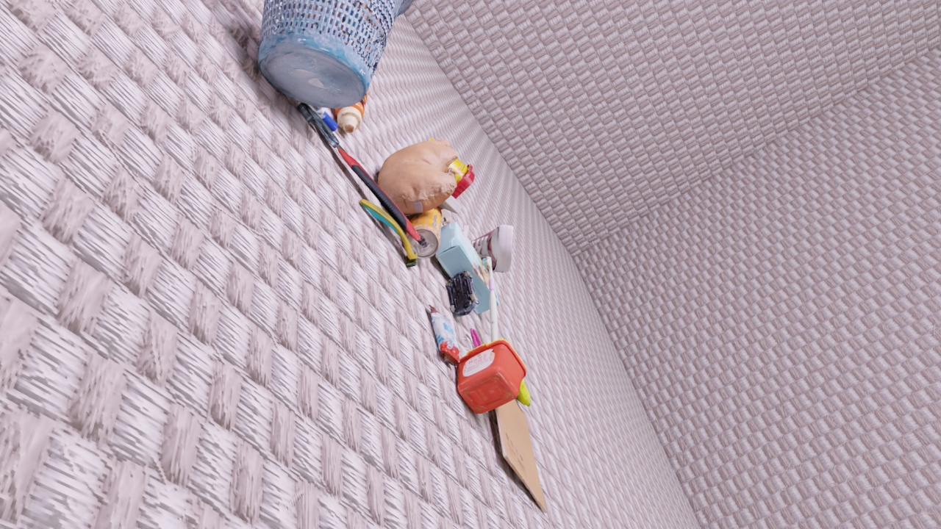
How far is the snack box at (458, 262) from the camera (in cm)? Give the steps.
Opposite edges: (441, 236), (489, 304)
True size ≈ 15.7 cm
Apparent size = √((489 - 441)² + (304 - 236)²) = 83 px
Focal length ≈ 670 px
Distance = focal length · true size / apparent size = 670 · 15.7 / 83 = 126.7 cm
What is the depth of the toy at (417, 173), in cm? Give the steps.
Opposite edges: (377, 181), (456, 181)
True size ≈ 14.0 cm
Apparent size = 456 - 377 = 79 px
Distance = focal length · true size / apparent size = 670 · 14.0 / 79 = 118.7 cm
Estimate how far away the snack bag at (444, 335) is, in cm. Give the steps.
Opposite edges: (433, 307), (449, 362)
True size ≈ 8.6 cm
Apparent size = √((449 - 433)² + (362 - 307)²) = 57 px
Distance = focal length · true size / apparent size = 670 · 8.6 / 57 = 101.1 cm
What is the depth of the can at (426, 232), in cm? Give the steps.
Opposite edges: (426, 211), (426, 258)
True size ≈ 8.1 cm
Apparent size = 258 - 211 = 47 px
Distance = focal length · true size / apparent size = 670 · 8.1 / 47 = 115.5 cm
